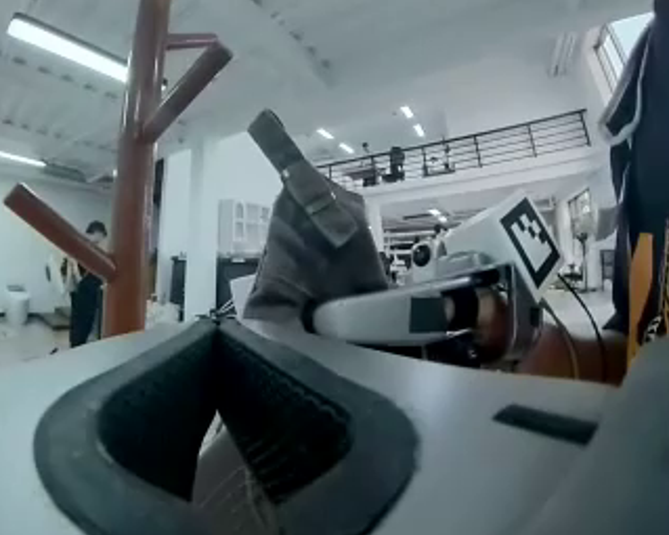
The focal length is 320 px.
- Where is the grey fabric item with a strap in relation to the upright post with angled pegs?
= The grey fabric item is to the right of the post.
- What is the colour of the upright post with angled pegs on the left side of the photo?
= Reddish brown
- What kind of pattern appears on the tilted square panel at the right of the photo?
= A black and white square marker
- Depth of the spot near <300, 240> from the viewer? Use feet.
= 0.6
